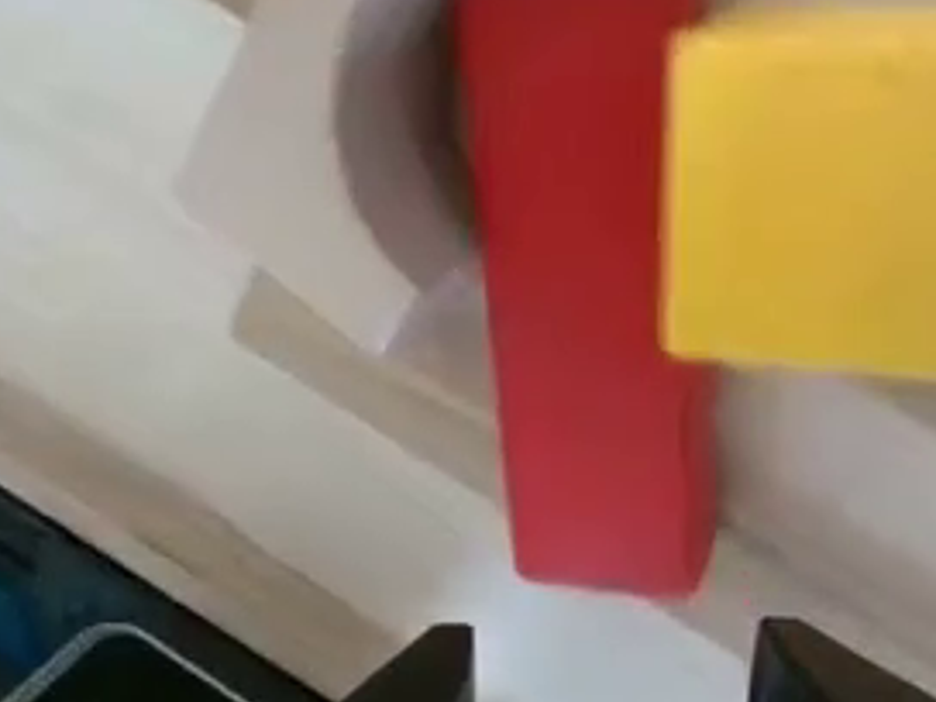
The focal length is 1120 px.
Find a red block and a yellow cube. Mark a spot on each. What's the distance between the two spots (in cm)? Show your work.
Red block: pixel (569, 15), depth ~ 10.4 cm
Yellow cube: pixel (844, 132), depth ~ 9.4 cm
Gap across the image ~ 2.7 cm
Depth gap = 10.4 - 9.4 = 1.0 cm
Straight-line distance = sqrt(gap across the image**2 + depth gap**2) = sqrt(2.7**2 + 1.0**2) = 2.9 cm
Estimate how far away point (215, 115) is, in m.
0.119
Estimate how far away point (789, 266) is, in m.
0.102
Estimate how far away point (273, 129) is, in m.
0.118
